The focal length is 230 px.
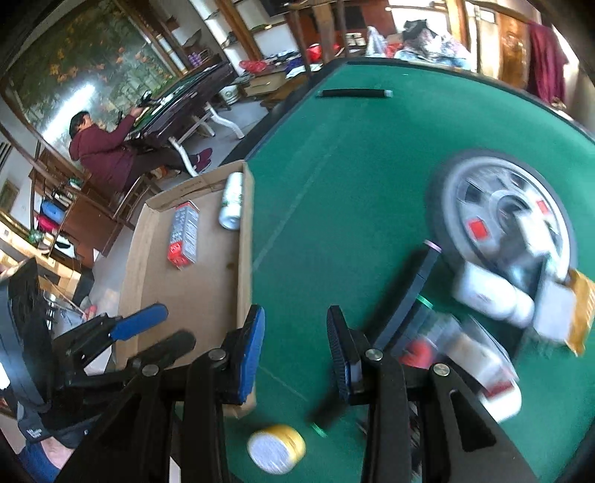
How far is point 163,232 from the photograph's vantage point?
33.2 centimetres

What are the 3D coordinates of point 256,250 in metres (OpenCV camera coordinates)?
(-0.046, -0.001, 0.271)

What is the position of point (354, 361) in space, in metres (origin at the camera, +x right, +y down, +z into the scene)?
(0.022, 0.040, 0.075)

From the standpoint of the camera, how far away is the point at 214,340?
22.8cm

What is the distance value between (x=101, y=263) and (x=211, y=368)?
3087mm

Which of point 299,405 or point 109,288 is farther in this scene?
point 109,288

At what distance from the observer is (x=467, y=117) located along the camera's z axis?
0.802 feet

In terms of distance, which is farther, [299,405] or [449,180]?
[449,180]

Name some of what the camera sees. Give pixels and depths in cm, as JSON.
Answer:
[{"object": "yellow-rimmed tin", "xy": [277, 448], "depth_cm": 13.7}, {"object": "black bar", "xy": [353, 93], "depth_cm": 35.1}]

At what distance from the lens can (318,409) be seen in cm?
16.9

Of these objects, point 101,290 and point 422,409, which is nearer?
point 422,409

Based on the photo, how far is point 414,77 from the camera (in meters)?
0.34

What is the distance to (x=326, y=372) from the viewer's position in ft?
0.60

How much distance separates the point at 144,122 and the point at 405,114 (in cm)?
166.1

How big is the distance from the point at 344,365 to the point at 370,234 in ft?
0.57

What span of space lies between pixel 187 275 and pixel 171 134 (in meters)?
1.46

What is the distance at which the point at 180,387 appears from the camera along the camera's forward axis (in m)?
0.06

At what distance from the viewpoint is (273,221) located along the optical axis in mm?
282
